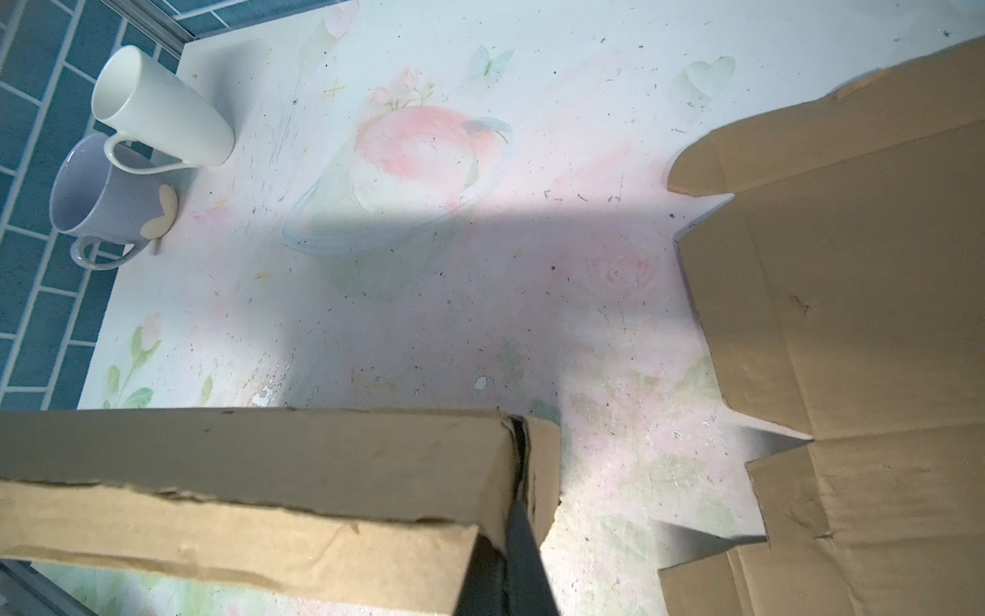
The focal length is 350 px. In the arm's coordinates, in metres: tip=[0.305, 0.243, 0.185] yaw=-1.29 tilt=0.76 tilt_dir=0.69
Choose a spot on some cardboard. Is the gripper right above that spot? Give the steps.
Cardboard: pixel (836, 264)
Going straight down, the gripper lands at: (497, 521)
Error right in the picture ≈ 0.169 m
Error up in the picture ≈ 0.112 m
Picture right, in the arm's axes = (cos(yaw), sin(yaw)) = (cos(-1.29), sin(-1.29)) = (0.277, -0.961)
Picture up, in the arm's axes = (-sin(yaw), cos(yaw)) = (0.961, 0.277)
Move = error right · picture right + error up · picture up = 0.169 · (0.277, -0.961) + 0.112 · (0.961, 0.277) = (0.154, -0.131) m
New position = tip + move = (0.305, 0.243) + (0.154, -0.131) = (0.459, 0.112) m
Length of the move = √(0.154² + (-0.131)²) = 0.202 m
Lined up (within 0.02 m)? 0.202 ≥ 0.02, so no
